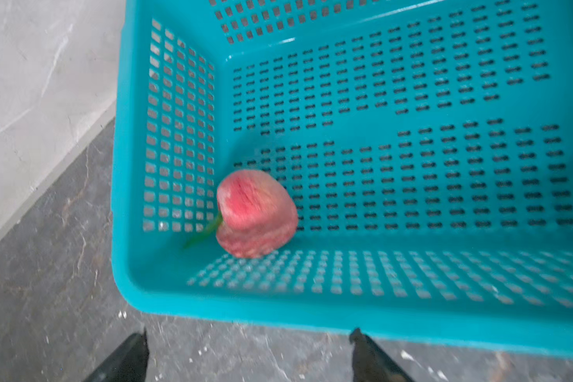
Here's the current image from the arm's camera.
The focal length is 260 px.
What's the distance from the claw tips to the teal basket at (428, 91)?
[A] 23.1 centimetres
[B] 11.6 centimetres
[C] 5.9 centimetres
Answer: A
